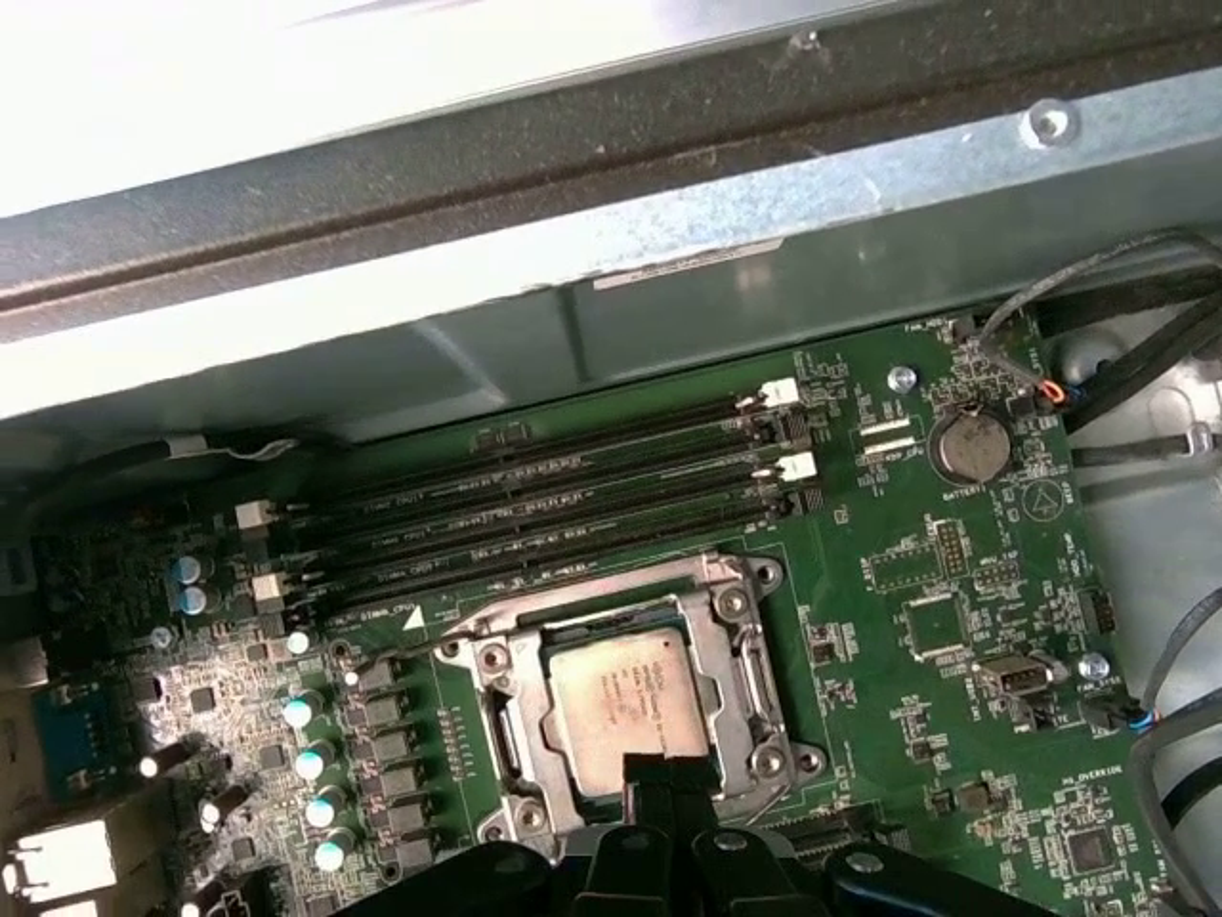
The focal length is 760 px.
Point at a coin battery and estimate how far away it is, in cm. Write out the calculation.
Location: (969, 449)
Edge pixels: (932, 447), (1011, 447)
Apparent span = 1011 - 932 = 79 px
Physical span ~ 2.2 cm
Depth = focal length * physical span / apparent span = 760 * 2.2 / 79 = 21.2 cm
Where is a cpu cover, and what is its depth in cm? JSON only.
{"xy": [749, 673], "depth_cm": 21.3}
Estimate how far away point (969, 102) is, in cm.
7.3
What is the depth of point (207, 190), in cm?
7.1
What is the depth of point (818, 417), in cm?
22.1
